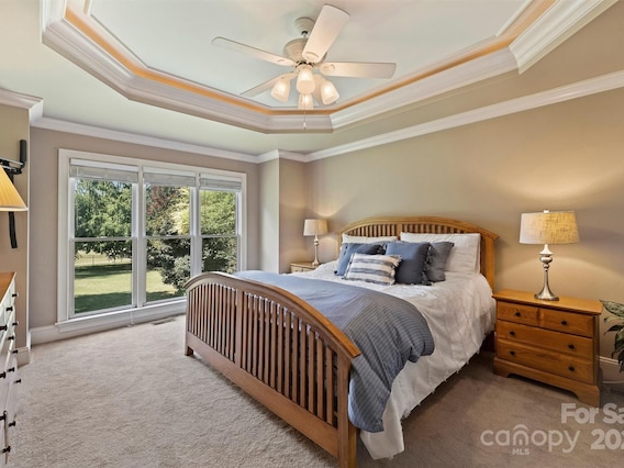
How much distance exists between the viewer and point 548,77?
8.14 feet

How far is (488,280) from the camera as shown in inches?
121

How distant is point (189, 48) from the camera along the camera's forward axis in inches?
101

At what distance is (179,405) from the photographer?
2.28 metres

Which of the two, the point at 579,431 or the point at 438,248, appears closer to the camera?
the point at 579,431

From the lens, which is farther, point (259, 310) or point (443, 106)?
point (443, 106)

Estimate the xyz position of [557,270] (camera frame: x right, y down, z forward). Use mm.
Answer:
(2245, 336, 2721)

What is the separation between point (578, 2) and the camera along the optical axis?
1763 millimetres

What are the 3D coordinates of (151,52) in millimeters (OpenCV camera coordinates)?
(-1332, -1513, 2611)

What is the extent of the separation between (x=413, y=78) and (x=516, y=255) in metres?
2.01

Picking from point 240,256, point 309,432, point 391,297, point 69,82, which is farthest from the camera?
point 240,256

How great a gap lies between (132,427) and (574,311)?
3180 mm

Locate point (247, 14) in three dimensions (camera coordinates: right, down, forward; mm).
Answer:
(-439, -1514, 2143)

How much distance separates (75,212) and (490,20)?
467 centimetres

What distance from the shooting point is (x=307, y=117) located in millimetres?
3888

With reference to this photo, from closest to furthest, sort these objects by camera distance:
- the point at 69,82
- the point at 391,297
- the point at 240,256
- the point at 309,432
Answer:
the point at 309,432
the point at 391,297
the point at 69,82
the point at 240,256

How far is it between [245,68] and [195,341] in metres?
2.61

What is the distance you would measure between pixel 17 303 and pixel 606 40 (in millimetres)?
5272

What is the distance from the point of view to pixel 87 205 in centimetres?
398

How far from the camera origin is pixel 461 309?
245 centimetres

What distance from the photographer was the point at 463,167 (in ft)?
11.1

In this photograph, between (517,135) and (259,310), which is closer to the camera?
(259,310)

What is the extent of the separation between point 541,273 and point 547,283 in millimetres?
400
